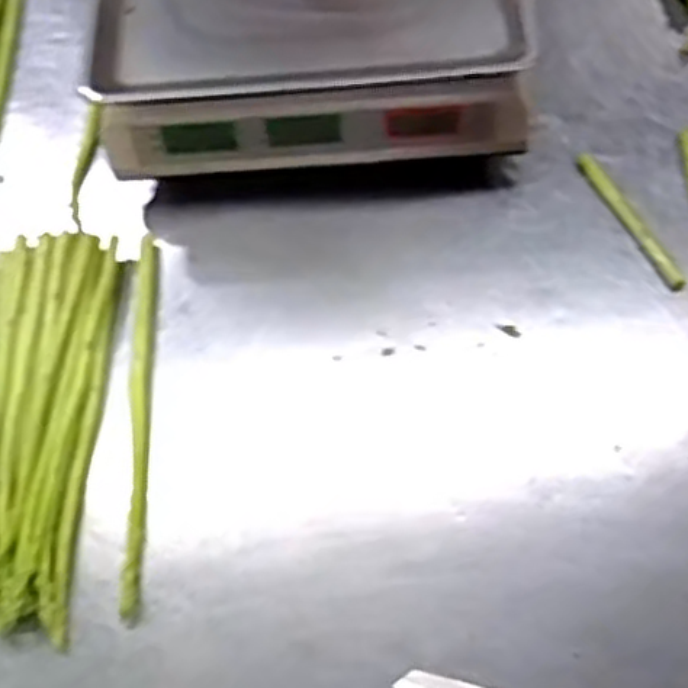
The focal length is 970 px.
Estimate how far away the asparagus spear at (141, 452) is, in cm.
72.2
